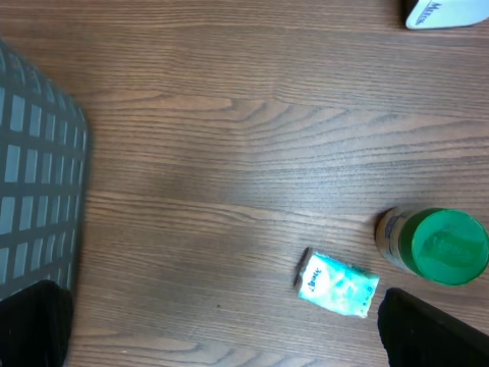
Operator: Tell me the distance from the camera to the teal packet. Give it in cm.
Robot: about 34.3 centimeters
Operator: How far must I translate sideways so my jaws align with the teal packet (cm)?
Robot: right 11.7 centimeters
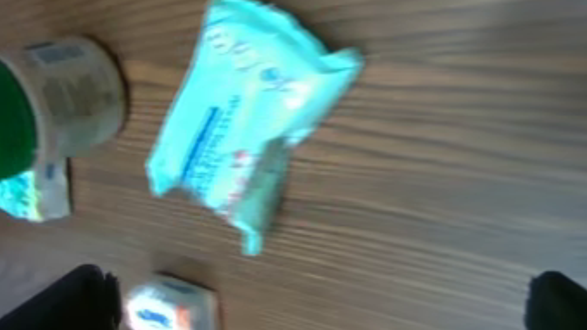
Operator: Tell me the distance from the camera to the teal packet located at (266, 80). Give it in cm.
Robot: about 24.7 centimeters
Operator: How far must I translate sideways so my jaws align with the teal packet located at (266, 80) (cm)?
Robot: left 3.0 centimeters
